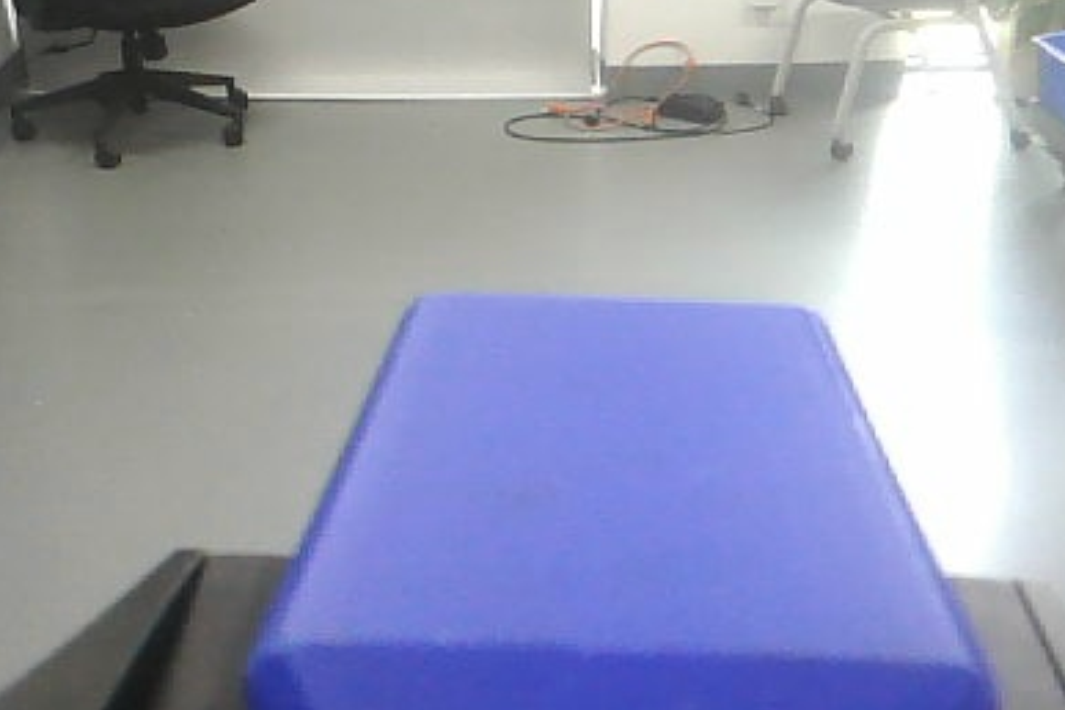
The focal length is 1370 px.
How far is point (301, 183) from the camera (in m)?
3.35
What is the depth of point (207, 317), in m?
2.64
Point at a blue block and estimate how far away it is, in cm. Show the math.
Location: (620, 700)
Edge pixels: (249, 692), (992, 692)
Size in the image = 992 − 249 = 743 px
Physical size ≈ 4.2 cm
Depth = focal length × physical size / size in the image = 1370 × 4.2 / 743 = 7.7 cm
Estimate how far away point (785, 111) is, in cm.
384.5
